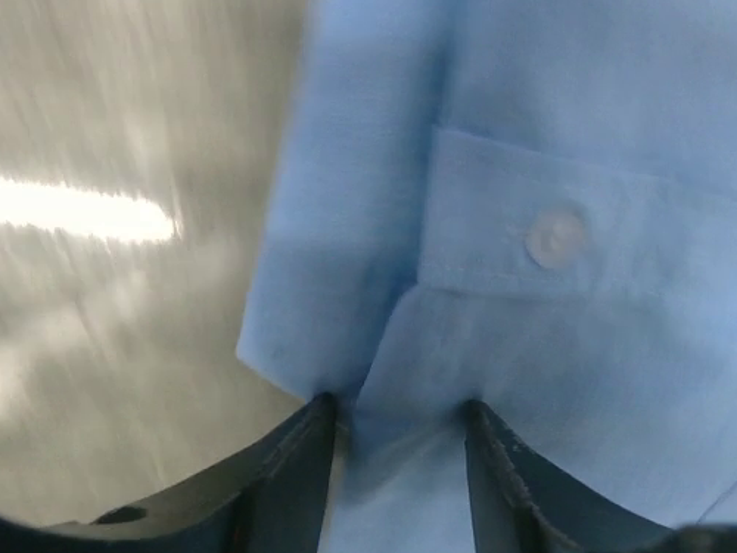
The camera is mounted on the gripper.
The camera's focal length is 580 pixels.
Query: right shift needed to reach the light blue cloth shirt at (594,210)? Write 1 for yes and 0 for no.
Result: 1
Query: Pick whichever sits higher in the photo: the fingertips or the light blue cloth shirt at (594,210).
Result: the light blue cloth shirt at (594,210)
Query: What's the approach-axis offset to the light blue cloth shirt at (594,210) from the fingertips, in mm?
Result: approx. 25 millimetres
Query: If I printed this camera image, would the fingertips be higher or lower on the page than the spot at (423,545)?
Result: higher
